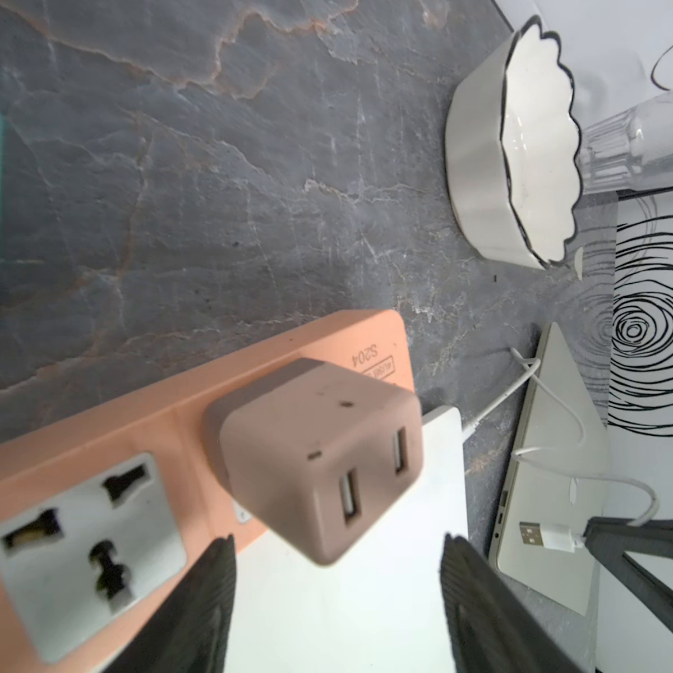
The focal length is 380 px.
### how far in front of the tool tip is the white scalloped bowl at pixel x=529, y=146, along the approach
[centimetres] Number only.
27

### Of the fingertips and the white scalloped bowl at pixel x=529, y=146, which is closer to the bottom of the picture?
The fingertips

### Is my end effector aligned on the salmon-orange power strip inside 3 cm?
No

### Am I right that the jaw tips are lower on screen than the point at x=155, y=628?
No

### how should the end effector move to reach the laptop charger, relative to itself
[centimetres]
0 left, 4 up, 0 back

